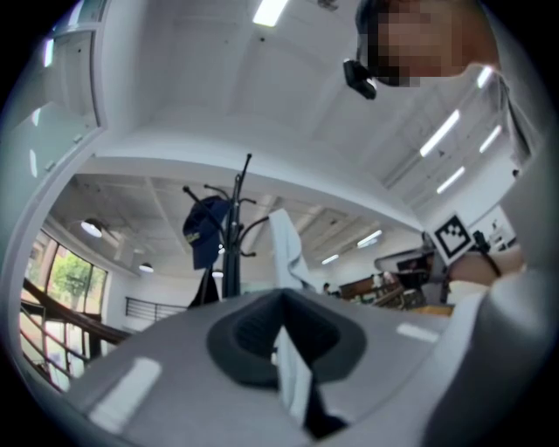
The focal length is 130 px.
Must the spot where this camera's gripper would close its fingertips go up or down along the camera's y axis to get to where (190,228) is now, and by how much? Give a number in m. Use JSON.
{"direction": "up", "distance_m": 0.038}

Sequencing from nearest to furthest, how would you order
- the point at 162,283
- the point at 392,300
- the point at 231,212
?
1. the point at 231,212
2. the point at 392,300
3. the point at 162,283

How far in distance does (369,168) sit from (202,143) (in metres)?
3.623

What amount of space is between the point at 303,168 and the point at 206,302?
158.7 cm

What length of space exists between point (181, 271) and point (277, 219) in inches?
237.17

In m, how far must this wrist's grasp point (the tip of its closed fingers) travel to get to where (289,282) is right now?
0.282

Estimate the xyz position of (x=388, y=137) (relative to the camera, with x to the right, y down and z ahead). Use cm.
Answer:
(240.9, -193.3, 213.7)

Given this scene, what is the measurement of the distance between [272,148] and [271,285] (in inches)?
232.68

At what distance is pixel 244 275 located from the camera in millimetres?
5497

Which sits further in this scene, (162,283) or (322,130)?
(162,283)

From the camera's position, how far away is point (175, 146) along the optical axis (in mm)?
915

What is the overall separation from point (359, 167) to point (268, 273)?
5557 millimetres

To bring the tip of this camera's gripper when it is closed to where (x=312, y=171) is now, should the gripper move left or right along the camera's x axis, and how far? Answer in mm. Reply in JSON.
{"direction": "right", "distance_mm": 394}

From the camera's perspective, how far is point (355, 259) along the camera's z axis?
18.068 feet

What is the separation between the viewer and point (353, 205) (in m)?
1.598

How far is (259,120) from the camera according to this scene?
1.870m

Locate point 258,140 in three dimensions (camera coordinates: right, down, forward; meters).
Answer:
(-0.291, -1.089, 1.532)

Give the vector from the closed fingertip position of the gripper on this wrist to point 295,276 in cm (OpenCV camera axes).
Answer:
(3.7, 10.3, 26.1)

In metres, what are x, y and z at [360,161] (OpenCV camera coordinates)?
(1.924, -1.513, 2.719)

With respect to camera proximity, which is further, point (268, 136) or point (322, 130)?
point (322, 130)

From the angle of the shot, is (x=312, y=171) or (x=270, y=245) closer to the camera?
(x=312, y=171)

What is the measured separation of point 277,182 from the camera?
1190 mm

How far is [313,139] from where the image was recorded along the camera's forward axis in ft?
7.514

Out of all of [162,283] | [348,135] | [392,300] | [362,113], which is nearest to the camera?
[392,300]

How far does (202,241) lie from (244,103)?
7.749 ft

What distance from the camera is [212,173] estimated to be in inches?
38.70

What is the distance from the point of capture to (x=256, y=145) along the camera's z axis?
4.726 feet
